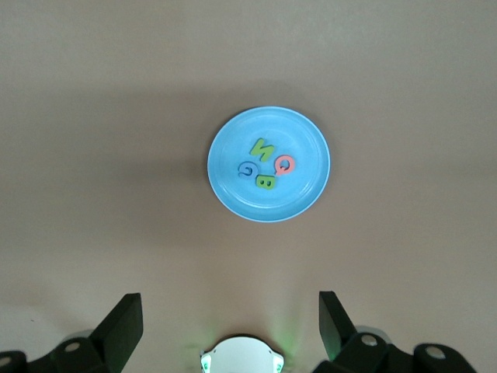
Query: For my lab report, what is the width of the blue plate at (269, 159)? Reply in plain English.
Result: Measured across, the blue plate at (269, 159) comes to 197 mm.
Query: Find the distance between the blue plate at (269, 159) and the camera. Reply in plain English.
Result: The blue plate at (269, 159) sits 502 mm from the camera.
